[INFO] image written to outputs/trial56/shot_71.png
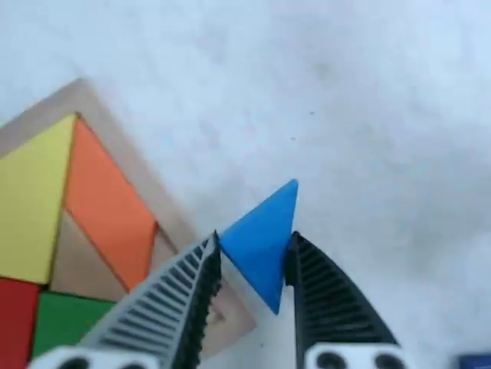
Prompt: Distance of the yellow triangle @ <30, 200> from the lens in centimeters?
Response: 13 cm

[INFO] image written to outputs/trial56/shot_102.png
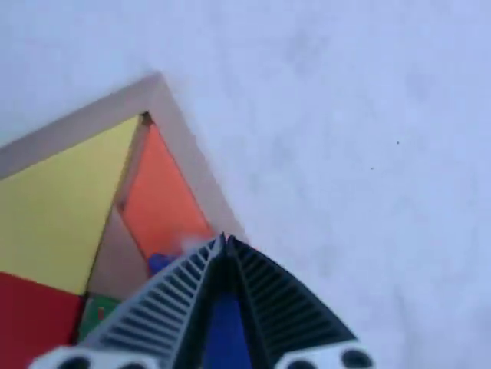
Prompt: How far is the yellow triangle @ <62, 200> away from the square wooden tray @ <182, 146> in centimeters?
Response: 5 cm

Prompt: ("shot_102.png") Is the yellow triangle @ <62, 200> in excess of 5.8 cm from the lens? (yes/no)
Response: Yes

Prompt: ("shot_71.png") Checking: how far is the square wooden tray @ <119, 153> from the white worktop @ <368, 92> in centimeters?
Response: 11 cm

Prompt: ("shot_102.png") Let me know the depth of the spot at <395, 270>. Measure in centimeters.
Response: 14 cm

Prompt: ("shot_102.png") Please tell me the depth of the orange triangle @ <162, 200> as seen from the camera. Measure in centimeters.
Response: 12 cm

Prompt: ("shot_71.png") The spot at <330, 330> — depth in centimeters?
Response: 9 cm

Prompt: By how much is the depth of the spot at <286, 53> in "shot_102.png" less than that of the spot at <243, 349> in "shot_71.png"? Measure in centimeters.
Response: 3 cm

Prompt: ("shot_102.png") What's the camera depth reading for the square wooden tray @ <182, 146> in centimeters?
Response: 12 cm

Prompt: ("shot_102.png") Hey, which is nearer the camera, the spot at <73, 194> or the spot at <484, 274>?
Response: The spot at <73, 194>

